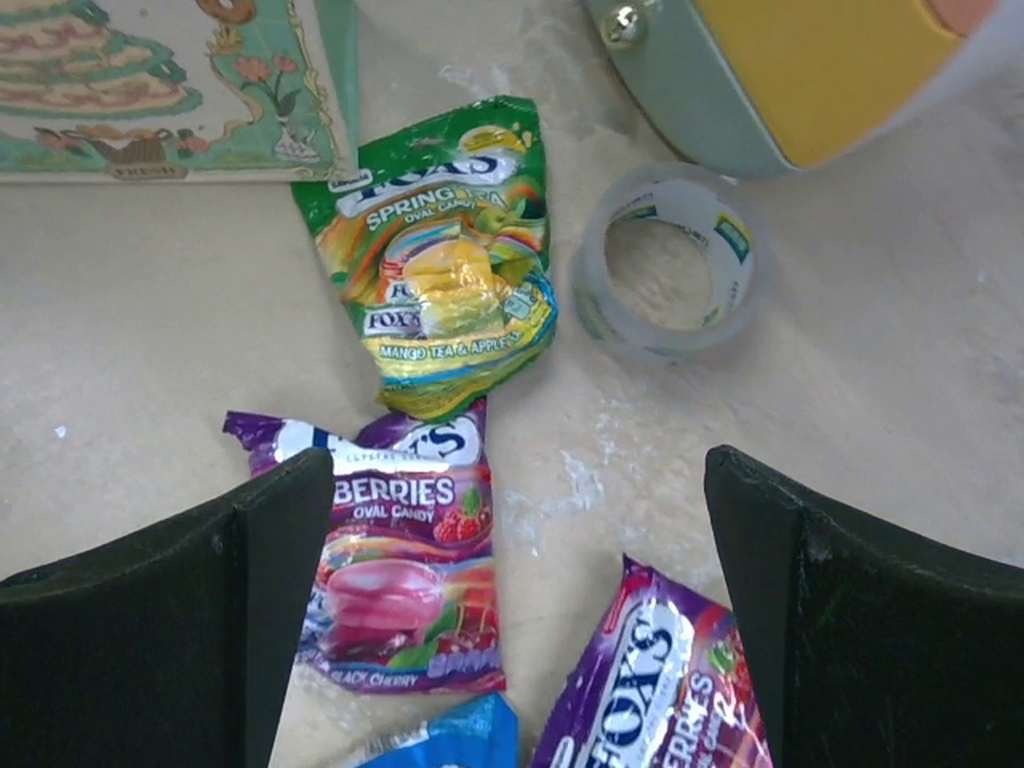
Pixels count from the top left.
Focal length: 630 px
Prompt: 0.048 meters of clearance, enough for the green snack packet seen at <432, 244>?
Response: no

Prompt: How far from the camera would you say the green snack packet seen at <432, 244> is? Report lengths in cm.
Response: 28.7 centimeters

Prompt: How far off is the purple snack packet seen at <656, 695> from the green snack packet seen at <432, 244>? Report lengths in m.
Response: 0.232 meters

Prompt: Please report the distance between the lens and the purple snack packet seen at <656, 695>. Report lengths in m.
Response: 0.288 meters

